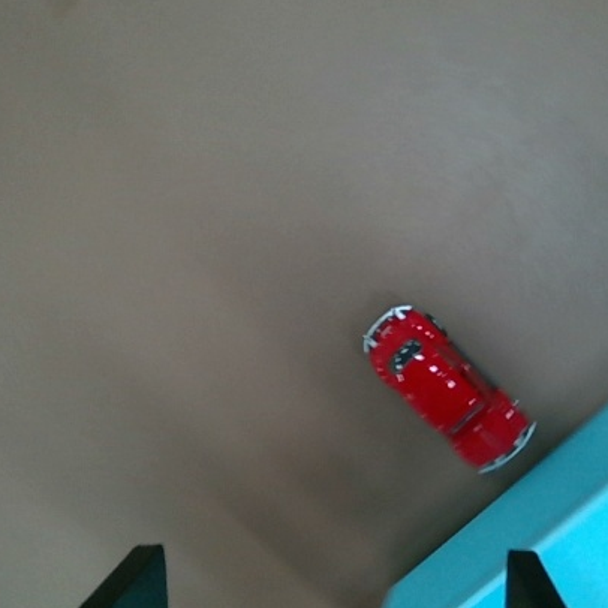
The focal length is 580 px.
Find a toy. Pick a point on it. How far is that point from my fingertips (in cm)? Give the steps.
Where the fingertips would meet: at (341, 563), depth ≈ 16.4 cm
Toy: at (445, 385), depth ≈ 32.5 cm
Ahead = object depth − fingertip depth = 32.5 − 16.4 = 16.1 cm
Right of the fingertips ≈ 4.8 cm
Down from the fingertips ≈ -4.1 cm
Total distance = √(ahead² + right² + down²) = √(16.1² + 4.8² + (-4.1)²) = 17.3 cm
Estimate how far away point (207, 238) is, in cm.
36.2
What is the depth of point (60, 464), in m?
0.409
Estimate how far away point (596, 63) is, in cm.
31.4
